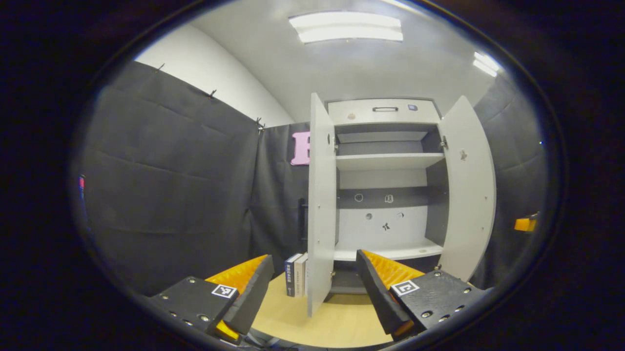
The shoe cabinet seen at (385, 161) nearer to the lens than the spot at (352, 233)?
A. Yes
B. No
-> A.
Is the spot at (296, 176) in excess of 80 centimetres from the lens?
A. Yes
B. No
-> A.
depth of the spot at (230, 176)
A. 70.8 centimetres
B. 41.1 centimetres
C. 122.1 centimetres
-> C.
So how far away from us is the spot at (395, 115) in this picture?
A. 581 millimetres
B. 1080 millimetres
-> A.
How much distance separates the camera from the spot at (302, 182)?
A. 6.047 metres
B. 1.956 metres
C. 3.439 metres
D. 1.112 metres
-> D.
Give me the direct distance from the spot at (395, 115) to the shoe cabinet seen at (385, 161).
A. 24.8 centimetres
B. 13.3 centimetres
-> A.
